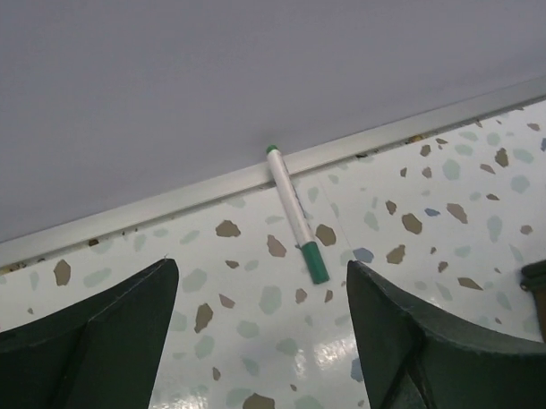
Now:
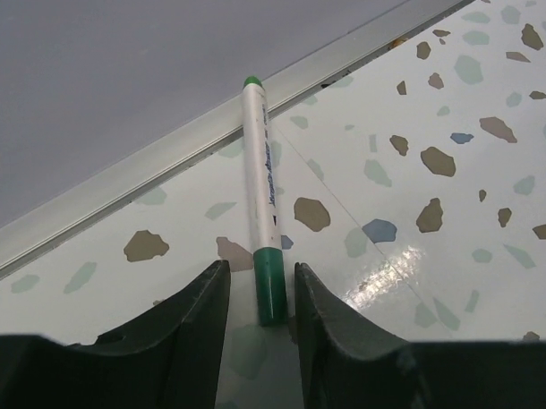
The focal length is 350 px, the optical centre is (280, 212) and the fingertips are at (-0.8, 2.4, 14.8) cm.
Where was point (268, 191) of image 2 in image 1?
[304, 216]
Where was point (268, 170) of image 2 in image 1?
[301, 204]
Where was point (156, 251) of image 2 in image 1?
[233, 234]
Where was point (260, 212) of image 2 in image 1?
[301, 224]
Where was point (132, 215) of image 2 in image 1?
[222, 210]
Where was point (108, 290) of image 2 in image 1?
[203, 248]
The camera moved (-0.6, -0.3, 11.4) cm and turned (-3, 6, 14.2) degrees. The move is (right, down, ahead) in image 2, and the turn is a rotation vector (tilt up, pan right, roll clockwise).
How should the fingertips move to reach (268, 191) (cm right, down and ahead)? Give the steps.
Same point in image 1: (304, 216)
Lens distortion: small
Without the rotation = (304, 216) rotated by (3, -6, -14.2) degrees = (266, 196)
Disparity in y = 196 - 191 = 5 px, too small to triangulate
Depth by eye ≈ 16.1 cm
Right of the camera = (x - centre x) * depth / focal length = (268 - 280) * 16.1 / 350 = -0.6 cm
Down from the camera = (y - centre y) * depth / focal length = (191 - 212) * 16.1 / 350 = -1.0 cm
Offset = (right, down, depth) - fingertips = (-0.6, -1.0, 16.1) - (-0.8, 2.4, 14.8) = (0.2, -3.4, 1.3) cm
Between the fingers? no
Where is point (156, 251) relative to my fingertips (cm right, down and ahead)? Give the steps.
Same point in image 1: (233, 234)
Lens distortion: small
Without the rotation = (233, 234) rotated by (3, -6, -14.2) degrees = (200, 232)
Disparity in x = 200 - 156 = 44 px
Pixels from centre = 200 - 280 = -80 px
Depth = (focal length * move right - pixels from centre * move ahead) / disparity = (350 * (-0.6) - (-80) * 11.4) / 44 = (-210 - (-912)) / 44 = 702 / 44 = 16.0 cm
Right of the camera = (x - centre x) * depth / focal length = (156 - 280) * 16.0 / 350 = -5.7 cm
Down from the camera = (y - centre y) * depth / focal length = (251 - 212) * 16.0 / 350 = 1.8 cm
Offset = (right, down, depth) - fingertips = (-5.7, 1.8, 16.0) - (-0.8, 2.4, 14.8) = (-4.9, -0.6, 1.2) cm
Between the fingers? maybe
